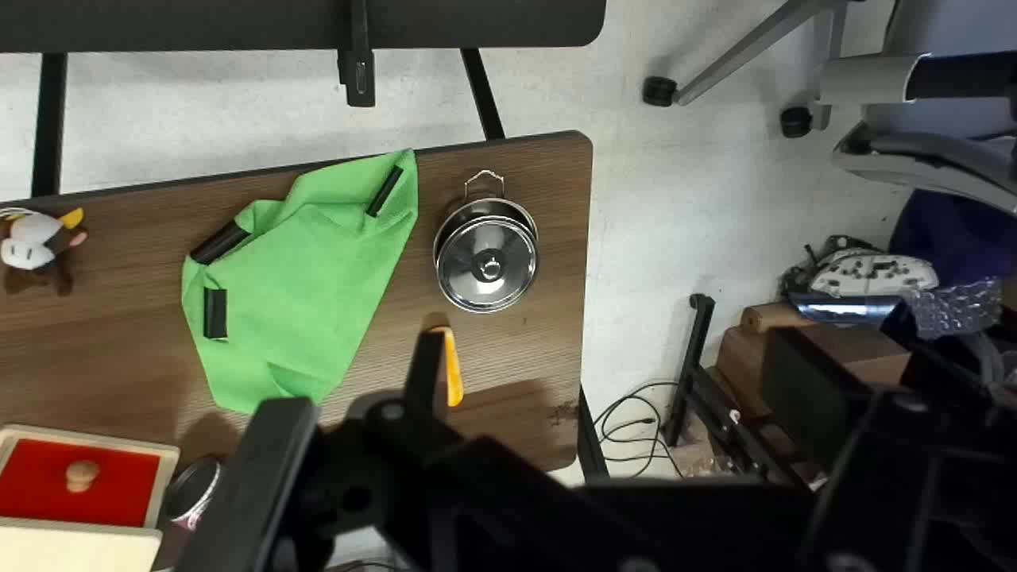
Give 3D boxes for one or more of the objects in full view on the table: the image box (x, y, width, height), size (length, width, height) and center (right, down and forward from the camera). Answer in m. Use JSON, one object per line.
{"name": "silver metal pot", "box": [433, 170, 106, 143], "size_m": [0.105, 0.092, 0.053], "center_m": [-0.022, -0.037, 0.521]}
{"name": "green cloth", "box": [182, 150, 236, 263], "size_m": [0.291, 0.155, 0.022], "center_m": [-0.192, -0.002, 0.511]}

